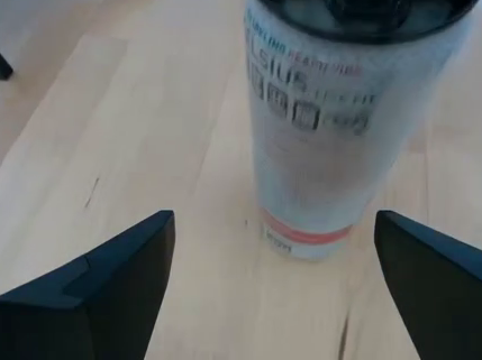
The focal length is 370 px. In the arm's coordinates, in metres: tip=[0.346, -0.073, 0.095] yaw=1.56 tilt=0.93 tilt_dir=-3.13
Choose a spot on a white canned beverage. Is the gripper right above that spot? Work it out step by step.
White canned beverage: at (342, 77)
Going straight down, the gripper lands at: (265, 300)
Offset right in the picture ≈ 0.017 m
Offset up in the picture ≈ 0.021 m
Picture right, in the arm's axes = (cos(yaw), sin(yaw)) = (cos(1.56), sin(1.56)) = (0.011, 1.000)
Picture up, in the arm's axes = (-sin(yaw), cos(yaw)) = (-1.000, 0.011)
Move = offset right × picture right + offset up × picture up = 0.017 × (0.011, 1.000) + 0.021 × (-1.000, 0.011) = (-0.021, 0.017) m
Target = tip + move = (0.346, -0.073) + (-0.021, 0.017) = (0.325, -0.056) m
Length of the move = √((-0.021)² + 0.017²) = 0.027 m
Lined up (within 0.02 m)? 0.027 ≥ 0.02, so no
